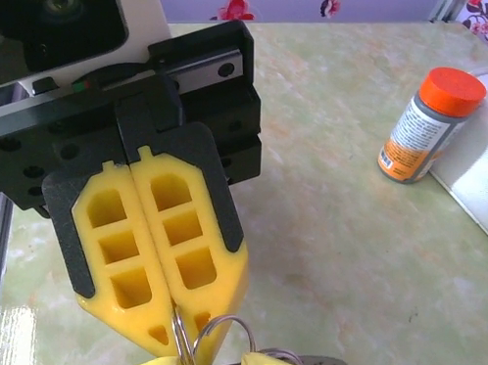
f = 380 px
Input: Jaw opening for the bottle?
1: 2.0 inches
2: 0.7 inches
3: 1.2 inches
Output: 1
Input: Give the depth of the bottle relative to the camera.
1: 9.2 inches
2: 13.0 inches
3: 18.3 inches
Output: 2
